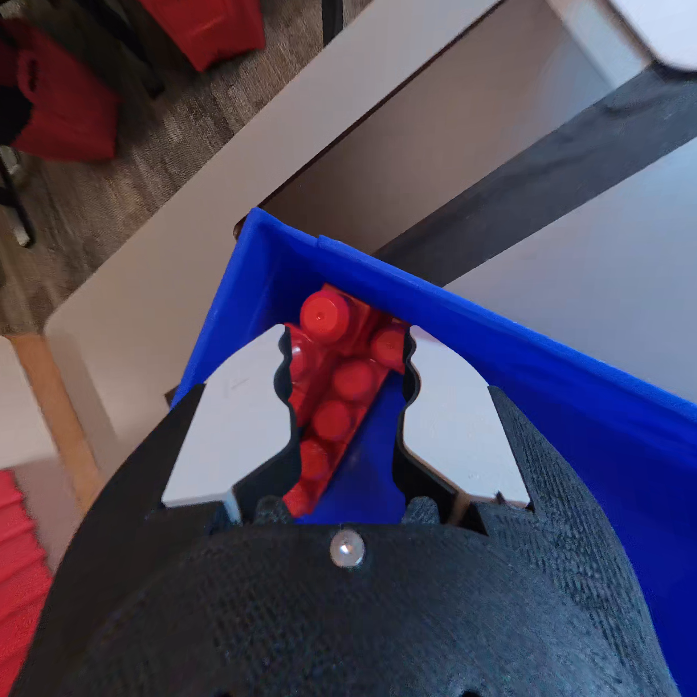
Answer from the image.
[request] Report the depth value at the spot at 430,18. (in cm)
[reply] 19.6 centimetres
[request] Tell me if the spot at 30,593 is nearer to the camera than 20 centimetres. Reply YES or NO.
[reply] NO
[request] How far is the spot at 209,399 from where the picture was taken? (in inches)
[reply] 3.4 inches
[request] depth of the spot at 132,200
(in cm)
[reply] 126.1 centimetres
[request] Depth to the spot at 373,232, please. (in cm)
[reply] 21.4 centimetres
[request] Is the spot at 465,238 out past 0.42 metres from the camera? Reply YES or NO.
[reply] NO
